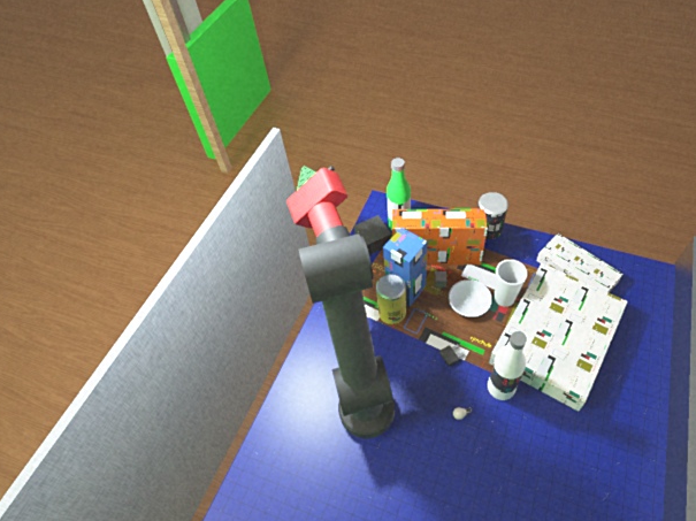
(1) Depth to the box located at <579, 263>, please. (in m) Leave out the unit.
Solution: 1.26
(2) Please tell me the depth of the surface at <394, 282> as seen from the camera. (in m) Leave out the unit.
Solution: 1.18
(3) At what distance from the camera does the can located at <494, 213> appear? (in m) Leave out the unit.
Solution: 1.28
